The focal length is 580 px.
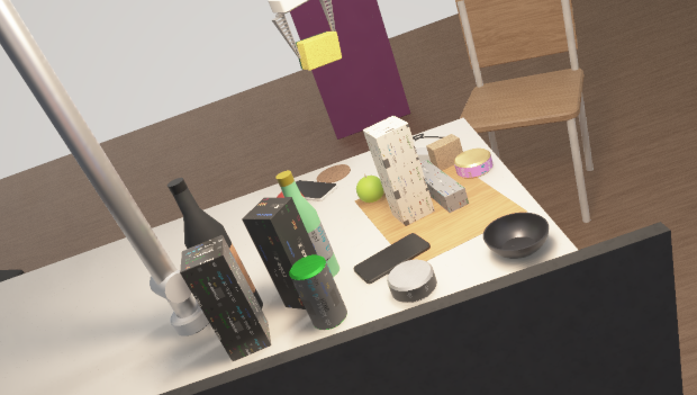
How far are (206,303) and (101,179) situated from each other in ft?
0.904

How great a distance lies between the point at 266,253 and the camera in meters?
1.047

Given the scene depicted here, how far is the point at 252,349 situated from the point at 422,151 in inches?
26.86

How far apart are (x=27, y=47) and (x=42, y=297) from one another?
84.0cm

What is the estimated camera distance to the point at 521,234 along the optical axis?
105.6 cm

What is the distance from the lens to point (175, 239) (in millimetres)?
1548

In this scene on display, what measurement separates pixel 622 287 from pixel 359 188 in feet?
2.409

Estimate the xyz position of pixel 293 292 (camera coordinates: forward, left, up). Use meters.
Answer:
(1.075, 0.101, -0.175)

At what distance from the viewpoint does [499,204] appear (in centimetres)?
117.6

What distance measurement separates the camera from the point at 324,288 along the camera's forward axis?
3.208 feet

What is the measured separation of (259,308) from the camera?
105.9 centimetres

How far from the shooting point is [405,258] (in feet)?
3.638

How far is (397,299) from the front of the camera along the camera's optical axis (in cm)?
101.4

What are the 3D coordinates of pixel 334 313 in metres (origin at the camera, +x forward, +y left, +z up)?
(1.002, 0.024, -0.201)

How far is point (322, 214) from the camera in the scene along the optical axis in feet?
4.577

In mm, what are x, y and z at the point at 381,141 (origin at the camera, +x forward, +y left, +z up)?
(1133, -65, 109)

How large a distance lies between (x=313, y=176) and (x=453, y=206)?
1.693 ft
